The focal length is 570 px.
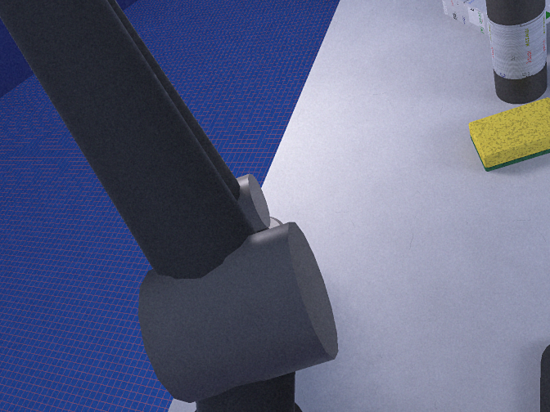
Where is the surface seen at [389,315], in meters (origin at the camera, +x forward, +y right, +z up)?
(0.570, 0.115, -0.111)

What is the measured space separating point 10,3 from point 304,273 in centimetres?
17.3

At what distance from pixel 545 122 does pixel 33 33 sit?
540 mm

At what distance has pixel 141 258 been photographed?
6.617ft

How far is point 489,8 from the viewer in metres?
0.601

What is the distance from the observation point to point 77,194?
238.5 cm

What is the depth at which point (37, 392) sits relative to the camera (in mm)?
1822

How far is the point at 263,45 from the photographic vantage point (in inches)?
101.06

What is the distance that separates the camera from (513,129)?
2.039 feet

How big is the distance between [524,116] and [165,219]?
1.716 feet

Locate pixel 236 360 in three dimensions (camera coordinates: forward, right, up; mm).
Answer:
(219, -14, -59)

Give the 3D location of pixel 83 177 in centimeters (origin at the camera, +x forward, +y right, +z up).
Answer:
(244.3, -80.0, 11.8)

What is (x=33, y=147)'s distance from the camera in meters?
2.744

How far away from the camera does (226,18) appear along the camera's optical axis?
9.305 ft

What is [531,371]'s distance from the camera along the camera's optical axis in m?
0.486
